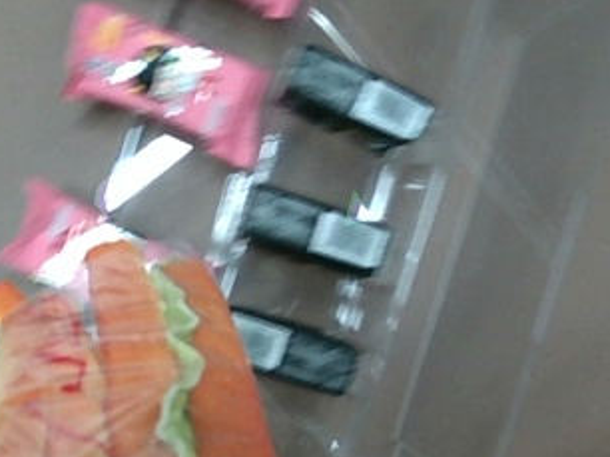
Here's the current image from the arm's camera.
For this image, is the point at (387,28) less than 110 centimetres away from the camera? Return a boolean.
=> True
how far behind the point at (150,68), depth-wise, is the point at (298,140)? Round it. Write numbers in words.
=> Seven centimetres.
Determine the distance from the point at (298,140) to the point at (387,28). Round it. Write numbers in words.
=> Ten centimetres.
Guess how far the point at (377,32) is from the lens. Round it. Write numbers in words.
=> Fifty-five centimetres.
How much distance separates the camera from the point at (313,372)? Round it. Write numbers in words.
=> Thirty-eight centimetres.
